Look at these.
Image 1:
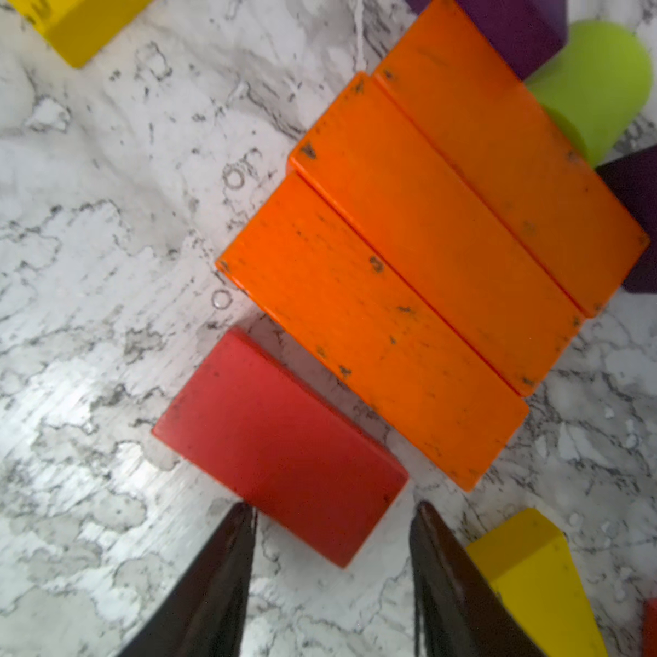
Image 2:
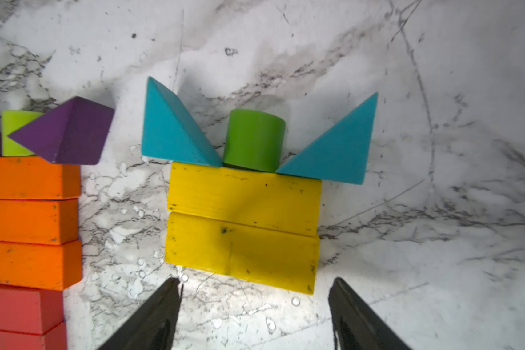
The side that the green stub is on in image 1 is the right.
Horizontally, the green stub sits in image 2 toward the left.
